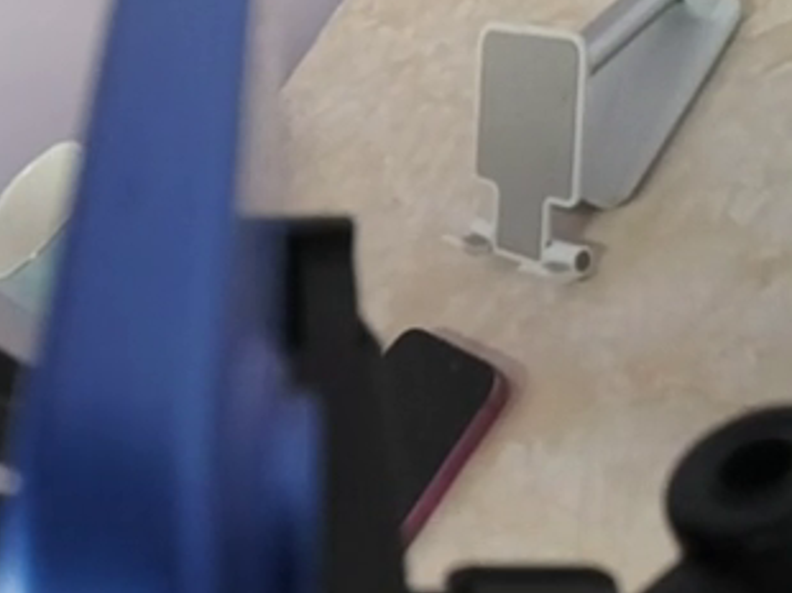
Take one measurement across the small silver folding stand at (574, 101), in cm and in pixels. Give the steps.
Physical span ≈ 8.5 cm
Opposite edges: (480, 44), (657, 152)
Span in the image = √((657 - 480)² + (152 - 44)²) = 207 px
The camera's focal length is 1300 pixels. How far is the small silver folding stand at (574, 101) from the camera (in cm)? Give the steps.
Depth = focal length × physical span / span in the image = 1300 × 8.5 / 207 = 53.4 cm
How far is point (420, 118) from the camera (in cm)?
64.8
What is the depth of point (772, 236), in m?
0.450
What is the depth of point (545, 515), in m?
0.459
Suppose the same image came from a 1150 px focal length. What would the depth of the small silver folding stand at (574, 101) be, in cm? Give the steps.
Depth = focal length × physical span / span in the image = 1150 × 8.5 / 207 = 47.2 cm
